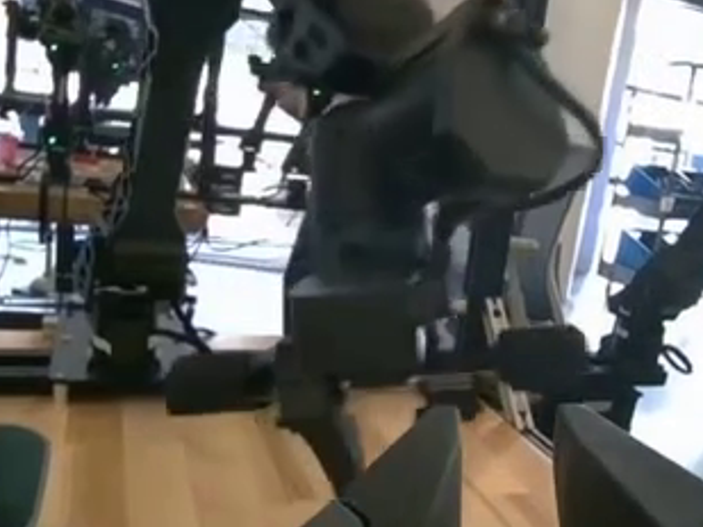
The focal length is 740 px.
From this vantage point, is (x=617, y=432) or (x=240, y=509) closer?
(x=617, y=432)

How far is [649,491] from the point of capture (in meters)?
0.072

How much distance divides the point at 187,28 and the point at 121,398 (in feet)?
1.106

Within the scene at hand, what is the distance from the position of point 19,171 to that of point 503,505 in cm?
176.5

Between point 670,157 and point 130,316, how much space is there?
4564 millimetres

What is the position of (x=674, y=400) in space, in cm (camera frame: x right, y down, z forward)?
(159.8, 67.8, 344.4)

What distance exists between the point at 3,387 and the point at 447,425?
0.688 metres

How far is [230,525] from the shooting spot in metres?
0.507

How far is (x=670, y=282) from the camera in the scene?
2.783 ft

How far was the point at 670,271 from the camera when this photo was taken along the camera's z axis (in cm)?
84.5

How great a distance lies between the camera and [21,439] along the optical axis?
1.448 ft

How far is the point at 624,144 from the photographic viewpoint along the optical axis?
467.5cm

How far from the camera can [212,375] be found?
13.51 inches

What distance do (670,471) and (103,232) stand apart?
65.9cm

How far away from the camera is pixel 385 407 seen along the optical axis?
2.453 feet

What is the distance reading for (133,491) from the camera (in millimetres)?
543

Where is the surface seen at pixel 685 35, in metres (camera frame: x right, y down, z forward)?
(2.238, -1.534, 4.790)

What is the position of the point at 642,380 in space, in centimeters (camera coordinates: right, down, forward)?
(37.0, 14.8, 89.2)

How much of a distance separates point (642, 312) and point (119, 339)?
23.41 inches
